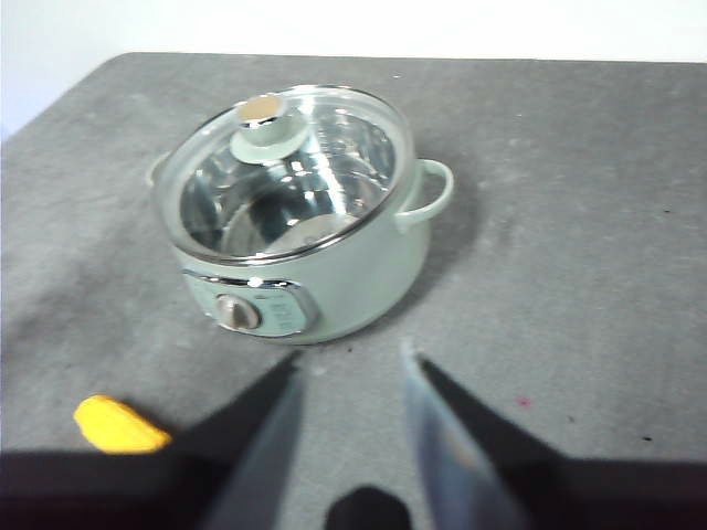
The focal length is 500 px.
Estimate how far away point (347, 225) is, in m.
0.378
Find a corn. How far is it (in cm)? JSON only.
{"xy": [115, 425], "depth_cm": 43.1}
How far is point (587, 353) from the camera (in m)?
0.418
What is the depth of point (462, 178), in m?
0.585
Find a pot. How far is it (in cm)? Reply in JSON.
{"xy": [322, 277], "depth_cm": 38.9}
